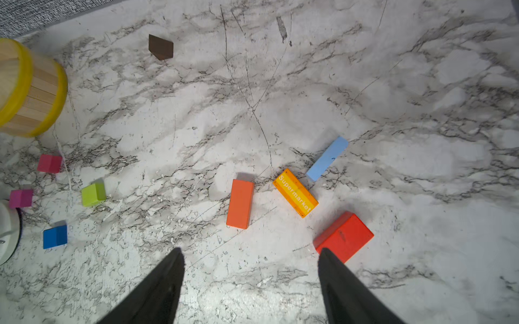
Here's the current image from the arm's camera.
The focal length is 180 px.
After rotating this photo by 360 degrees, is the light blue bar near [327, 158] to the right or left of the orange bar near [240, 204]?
right

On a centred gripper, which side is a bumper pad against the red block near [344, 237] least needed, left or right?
left

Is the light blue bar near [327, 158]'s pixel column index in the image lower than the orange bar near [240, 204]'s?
no

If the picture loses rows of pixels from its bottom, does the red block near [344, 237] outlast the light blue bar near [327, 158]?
no

